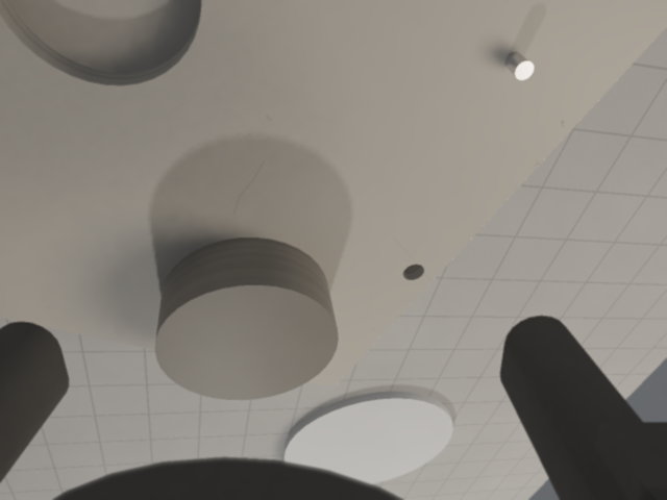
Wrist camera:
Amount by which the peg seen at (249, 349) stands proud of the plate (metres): 0.02
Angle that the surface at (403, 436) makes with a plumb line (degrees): 90
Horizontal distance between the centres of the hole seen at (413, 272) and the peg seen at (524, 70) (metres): 0.07
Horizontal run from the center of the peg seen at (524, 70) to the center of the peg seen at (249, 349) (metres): 0.11
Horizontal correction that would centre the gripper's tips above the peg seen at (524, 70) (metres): 0.08
